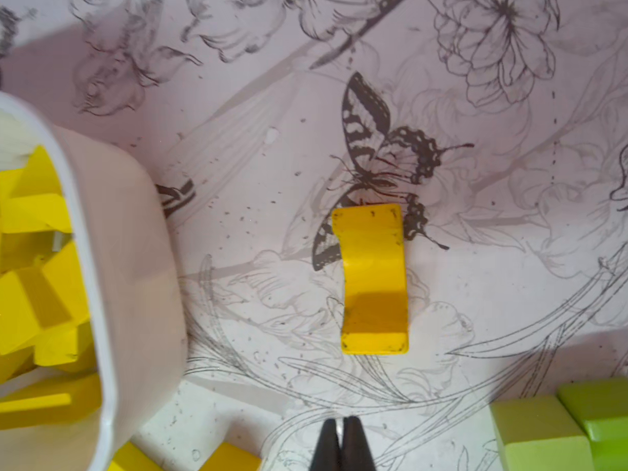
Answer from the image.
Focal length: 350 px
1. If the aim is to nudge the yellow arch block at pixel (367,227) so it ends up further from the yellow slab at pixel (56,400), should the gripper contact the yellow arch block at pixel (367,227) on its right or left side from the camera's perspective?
left
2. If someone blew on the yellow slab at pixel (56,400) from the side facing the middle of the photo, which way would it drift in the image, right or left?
left
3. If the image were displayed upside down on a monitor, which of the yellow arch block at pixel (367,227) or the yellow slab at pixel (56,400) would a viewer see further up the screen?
the yellow slab
